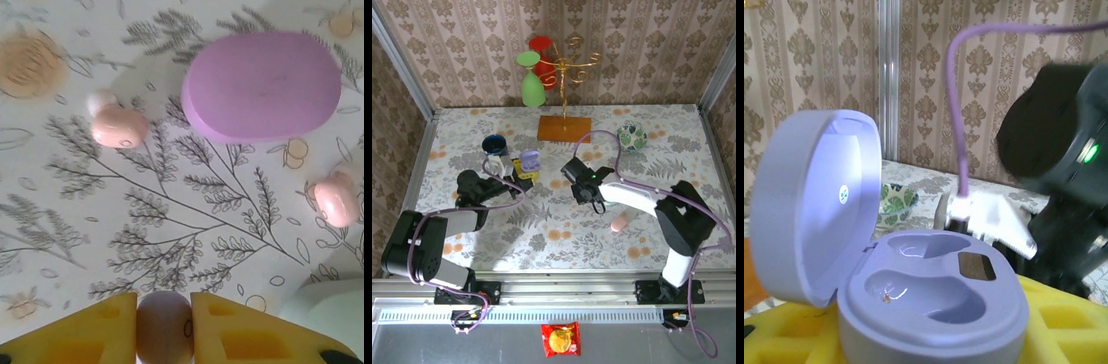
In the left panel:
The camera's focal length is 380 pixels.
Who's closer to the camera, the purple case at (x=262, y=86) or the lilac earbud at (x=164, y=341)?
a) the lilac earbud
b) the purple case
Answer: a
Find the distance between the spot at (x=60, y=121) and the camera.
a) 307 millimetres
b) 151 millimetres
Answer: b
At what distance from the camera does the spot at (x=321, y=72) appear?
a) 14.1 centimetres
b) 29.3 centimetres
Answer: a
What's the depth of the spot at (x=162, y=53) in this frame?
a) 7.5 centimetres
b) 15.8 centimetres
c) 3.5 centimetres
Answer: b
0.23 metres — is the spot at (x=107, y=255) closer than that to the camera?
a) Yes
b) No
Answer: a
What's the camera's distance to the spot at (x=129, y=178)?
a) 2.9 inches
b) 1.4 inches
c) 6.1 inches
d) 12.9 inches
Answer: c
